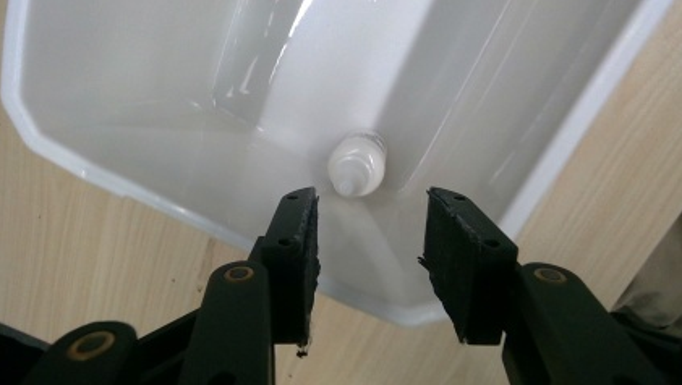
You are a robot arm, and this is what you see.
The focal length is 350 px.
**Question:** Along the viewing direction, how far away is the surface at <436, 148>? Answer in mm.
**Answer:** 233 mm

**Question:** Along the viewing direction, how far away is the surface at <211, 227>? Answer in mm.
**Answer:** 136 mm

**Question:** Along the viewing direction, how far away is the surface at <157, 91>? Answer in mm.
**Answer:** 201 mm

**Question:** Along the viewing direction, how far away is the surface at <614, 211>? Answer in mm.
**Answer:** 229 mm

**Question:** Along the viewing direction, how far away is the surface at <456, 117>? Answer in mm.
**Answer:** 226 mm

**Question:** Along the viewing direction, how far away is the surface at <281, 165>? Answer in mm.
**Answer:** 222 mm

